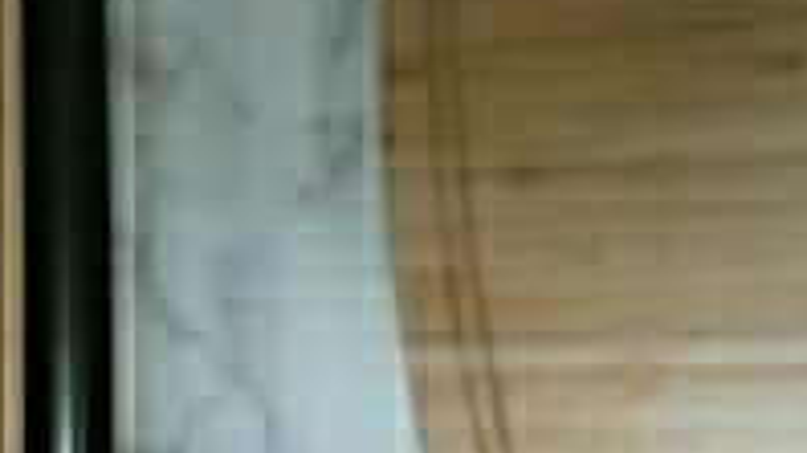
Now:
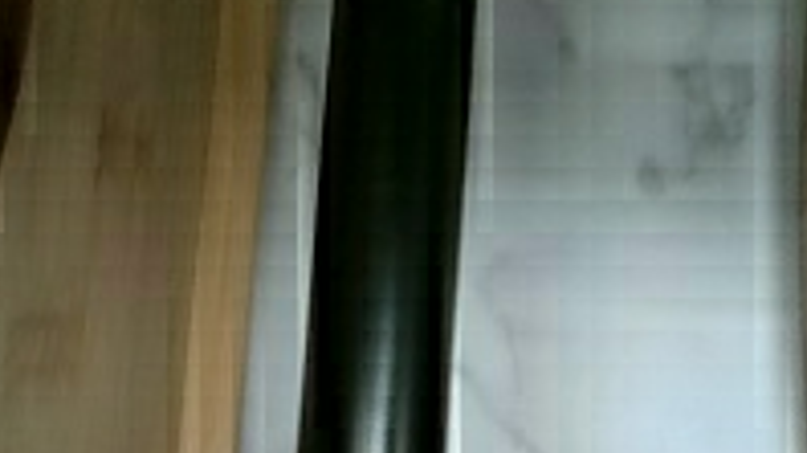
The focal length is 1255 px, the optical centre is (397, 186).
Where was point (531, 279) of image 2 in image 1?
[235, 273]
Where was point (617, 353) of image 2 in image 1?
[292, 314]
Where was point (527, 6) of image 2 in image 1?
[216, 93]
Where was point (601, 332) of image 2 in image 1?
[281, 302]
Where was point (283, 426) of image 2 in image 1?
hidden
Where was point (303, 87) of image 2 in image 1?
hidden
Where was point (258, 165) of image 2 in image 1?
hidden
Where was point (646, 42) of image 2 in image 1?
[292, 108]
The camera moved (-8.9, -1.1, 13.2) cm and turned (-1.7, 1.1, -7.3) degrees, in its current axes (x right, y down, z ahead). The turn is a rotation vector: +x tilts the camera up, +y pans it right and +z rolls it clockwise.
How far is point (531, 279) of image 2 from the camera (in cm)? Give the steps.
Match in image 1: (235, 273)
Lens distortion: small
With the camera's turn undone = (235, 273) rotated by (1.7, -1.1, 7.3) degrees = (203, 213)
Parallax in x = 203 - 531 = -328 px
Pixels from centre = 203 - 397 = -194 px
Depth = (focal length * move right - pixels from centre * move ahead) / parallax = (1255 * (-8.9) - (-194) * 13.2) / (-328) = (-11169.5 - (-2560.8)) / (-328) = -8608.7 / (-328) = 26.2 cm
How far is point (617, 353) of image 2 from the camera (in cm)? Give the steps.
Match in image 1: (292, 314)
Lens distortion: small
With the camera's turn undone = (292, 314) rotated by (1.7, -1.1, 7.3) degrees = (255, 261)
Parallax in x = 255 - 617 = -362 px
Pixels from centre = 255 - 397 = -142 px
Depth = (focal length * move right - pixels from centre * move ahead) / parallax = (1255 * (-8.9) - (-142) * 13.2) / (-362) = (-11169.5 - (-1874.4)) / (-362) = -9295.1 / (-362) = 25.7 cm
